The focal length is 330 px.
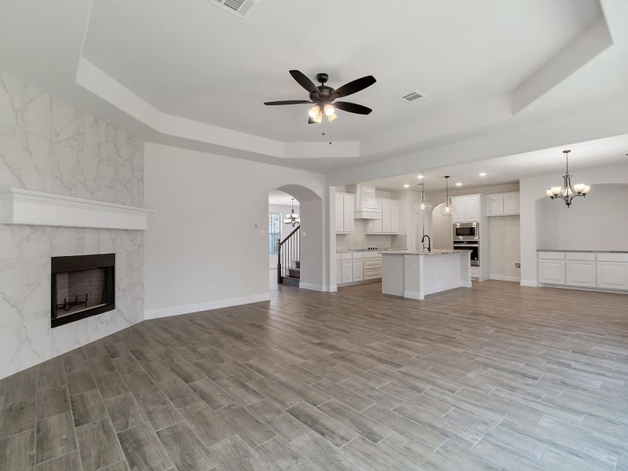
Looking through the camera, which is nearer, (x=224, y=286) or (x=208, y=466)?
(x=208, y=466)

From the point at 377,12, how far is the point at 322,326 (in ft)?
12.3

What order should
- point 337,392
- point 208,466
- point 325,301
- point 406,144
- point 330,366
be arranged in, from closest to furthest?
1. point 208,466
2. point 337,392
3. point 330,366
4. point 406,144
5. point 325,301

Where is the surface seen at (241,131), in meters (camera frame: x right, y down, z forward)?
(-1.24, -1.78, 5.63)

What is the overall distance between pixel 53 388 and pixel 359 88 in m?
3.84

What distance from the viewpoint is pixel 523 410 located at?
231 centimetres

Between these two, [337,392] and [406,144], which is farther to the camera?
[406,144]

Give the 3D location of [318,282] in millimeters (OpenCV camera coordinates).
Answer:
(114, 1151, 7891)

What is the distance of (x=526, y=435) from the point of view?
202 centimetres

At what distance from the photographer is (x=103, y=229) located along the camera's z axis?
14.3ft

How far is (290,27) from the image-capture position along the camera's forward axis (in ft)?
9.48

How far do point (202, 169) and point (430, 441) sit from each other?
5246 mm

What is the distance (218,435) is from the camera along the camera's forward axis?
2089 mm

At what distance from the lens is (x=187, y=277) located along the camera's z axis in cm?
559

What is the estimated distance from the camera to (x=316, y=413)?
233 cm

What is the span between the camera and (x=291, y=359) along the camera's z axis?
337cm

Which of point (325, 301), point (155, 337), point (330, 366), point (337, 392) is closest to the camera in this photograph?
point (337, 392)

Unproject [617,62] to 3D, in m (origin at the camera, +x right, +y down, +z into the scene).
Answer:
(2.73, -1.56, 2.85)

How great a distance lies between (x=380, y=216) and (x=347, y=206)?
138cm

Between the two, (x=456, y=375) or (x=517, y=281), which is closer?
(x=456, y=375)

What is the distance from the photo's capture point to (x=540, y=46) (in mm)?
3080

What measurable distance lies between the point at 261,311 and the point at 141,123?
11.0ft

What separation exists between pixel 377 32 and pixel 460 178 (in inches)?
263
